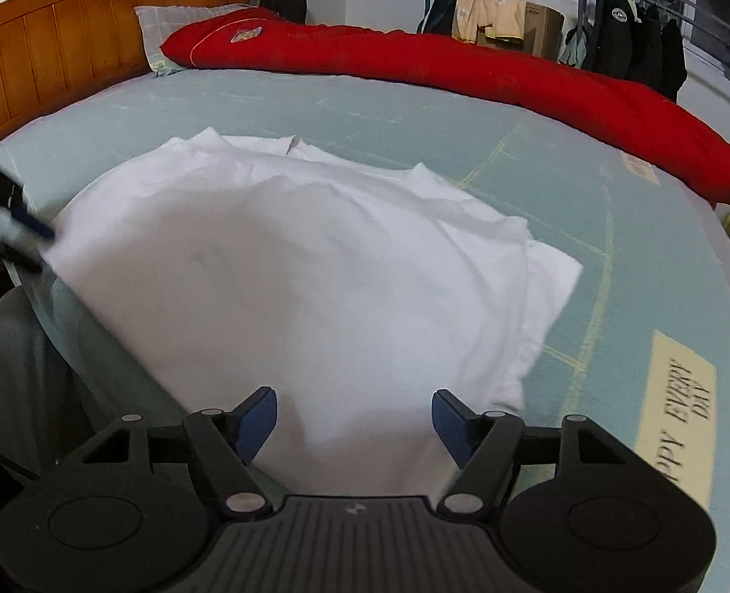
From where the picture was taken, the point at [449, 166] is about 401 millimetres away.
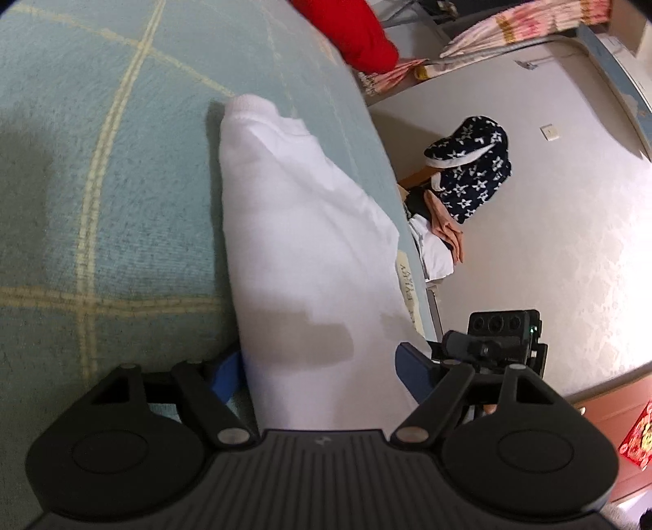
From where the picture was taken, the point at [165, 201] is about 125 millimetres away.
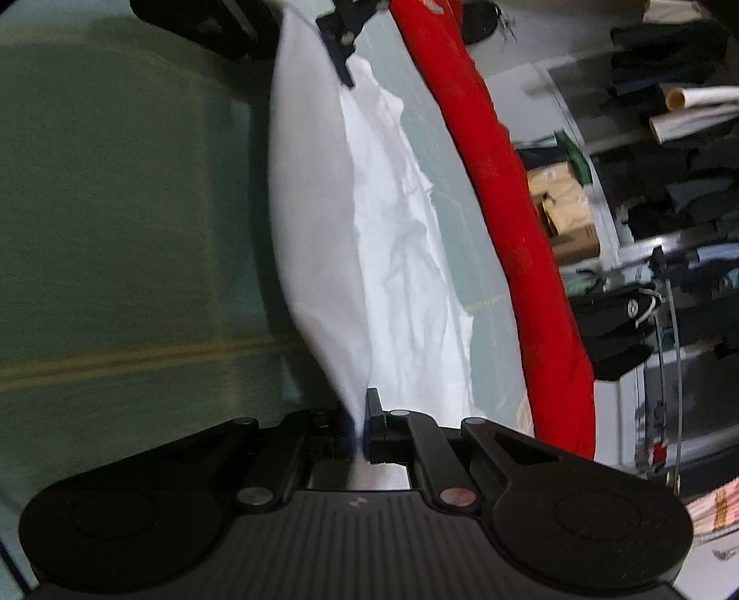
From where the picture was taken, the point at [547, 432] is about 609 millimetres away.
